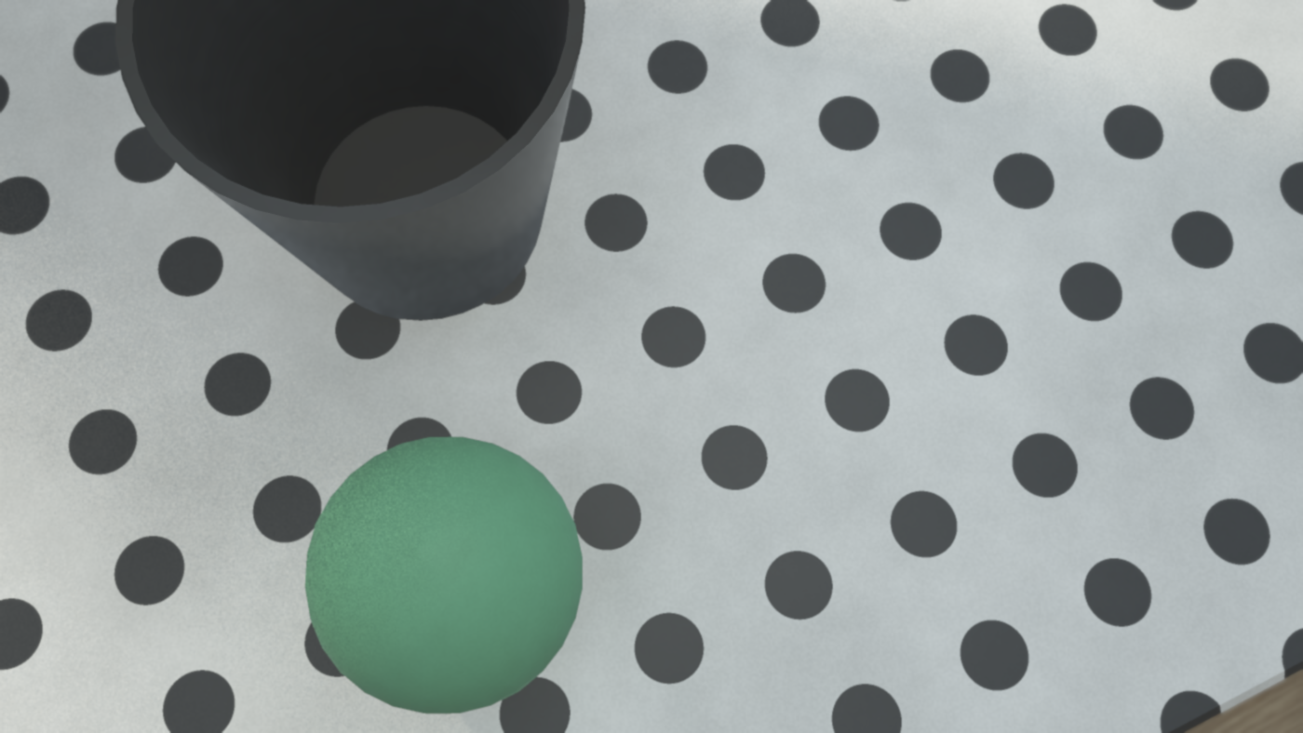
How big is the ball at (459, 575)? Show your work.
Actual size: about 5.4 cm
Endpoints: (305, 575), (582, 575)
Size in pixels = 582 - 305 = 277 px
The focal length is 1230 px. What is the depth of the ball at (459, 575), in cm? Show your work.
Depth = focal length * actual size / size in pixels = 1230 * 5.4 / 277 = 24.0 cm
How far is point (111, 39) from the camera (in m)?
0.32
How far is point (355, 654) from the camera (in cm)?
23.4
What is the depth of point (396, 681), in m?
0.23
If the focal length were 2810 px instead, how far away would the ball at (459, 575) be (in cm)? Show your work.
Depth = focal length * actual size / size in pixels = 2810 * 5.4 / 277 = 54.8 cm
